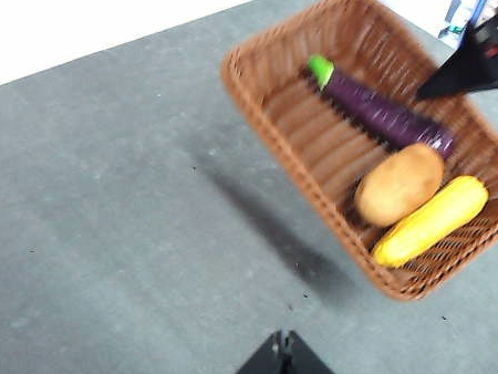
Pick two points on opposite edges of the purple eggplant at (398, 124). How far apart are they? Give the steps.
True span ≈ 17.2 cm
Edges: (316, 76), (448, 154)
Span in the image = √((448 − 316)² + (154 − 76)²) = 153 px
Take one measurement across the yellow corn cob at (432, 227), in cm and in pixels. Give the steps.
True span ≈ 3.7 cm
Edges: (418, 209), (442, 238)
Span in the image = √((442 − 418)² + (238 − 209)²) = 38 px
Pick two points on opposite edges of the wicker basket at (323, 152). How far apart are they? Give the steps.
True span ≈ 30.2 cm
Edges: (289, 19), (473, 256)
Span in the image = √((473 − 289)² + (256 − 19)²) = 300 px
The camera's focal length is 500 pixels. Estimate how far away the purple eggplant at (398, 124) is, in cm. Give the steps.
Distance = focal length × true span ÷ span in the image = 500 × 17.2 ÷ 153 = 56.2 cm
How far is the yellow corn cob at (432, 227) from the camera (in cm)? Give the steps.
Distance = focal length × true span ÷ span in the image = 500 × 3.7 ÷ 38 = 48.7 cm
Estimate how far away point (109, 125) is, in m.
0.715
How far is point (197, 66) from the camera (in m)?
0.834
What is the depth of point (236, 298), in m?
0.568
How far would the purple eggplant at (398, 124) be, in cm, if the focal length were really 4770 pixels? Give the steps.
Distance = focal length × true span ÷ span in the image = 4770 × 17.2 ÷ 153 = 536.2 cm
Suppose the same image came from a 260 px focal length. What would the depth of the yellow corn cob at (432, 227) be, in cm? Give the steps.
Distance = focal length × true span ÷ span in the image = 260 × 3.7 ÷ 38 = 25.3 cm
